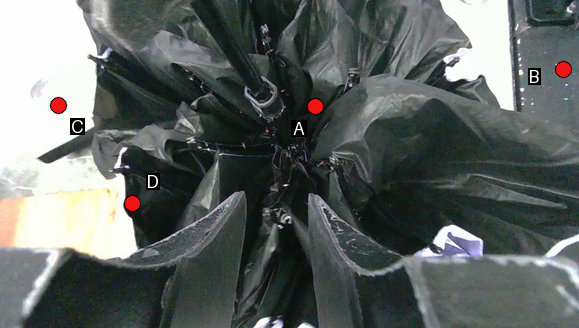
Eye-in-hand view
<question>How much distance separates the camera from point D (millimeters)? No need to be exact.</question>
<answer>203</answer>
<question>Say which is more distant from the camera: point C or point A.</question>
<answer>point C</answer>
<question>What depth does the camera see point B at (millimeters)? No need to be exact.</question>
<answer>295</answer>
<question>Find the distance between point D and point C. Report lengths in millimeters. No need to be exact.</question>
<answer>365</answer>
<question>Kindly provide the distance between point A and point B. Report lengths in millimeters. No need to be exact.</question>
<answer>284</answer>
